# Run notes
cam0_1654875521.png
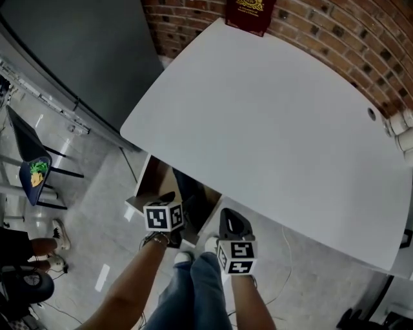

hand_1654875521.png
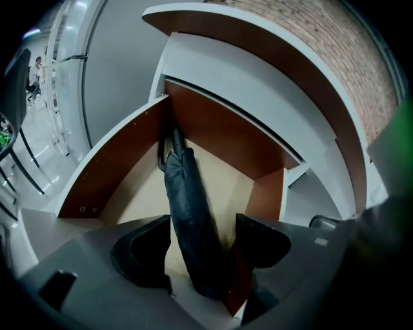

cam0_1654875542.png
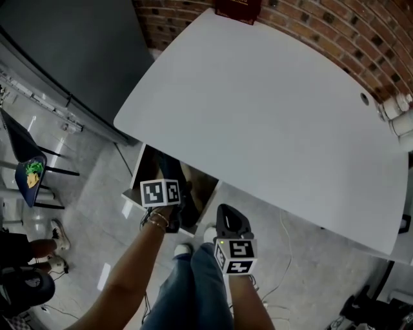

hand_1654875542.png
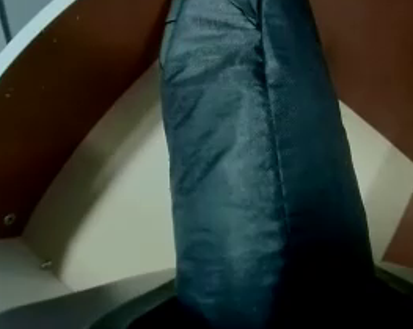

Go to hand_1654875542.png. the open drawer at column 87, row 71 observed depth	15.6 centimetres
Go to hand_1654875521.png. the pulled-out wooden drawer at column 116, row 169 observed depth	14.3 centimetres
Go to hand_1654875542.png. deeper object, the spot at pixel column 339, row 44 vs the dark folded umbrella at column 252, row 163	the spot at pixel column 339, row 44
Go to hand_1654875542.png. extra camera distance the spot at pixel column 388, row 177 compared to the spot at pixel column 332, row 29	4.3 centimetres
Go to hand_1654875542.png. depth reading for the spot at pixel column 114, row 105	20.5 centimetres
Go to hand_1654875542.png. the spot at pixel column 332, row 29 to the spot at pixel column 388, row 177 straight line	14.9 centimetres
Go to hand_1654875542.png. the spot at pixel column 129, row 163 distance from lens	19.8 centimetres
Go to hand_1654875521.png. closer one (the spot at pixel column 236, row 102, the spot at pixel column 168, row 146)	the spot at pixel column 236, row 102
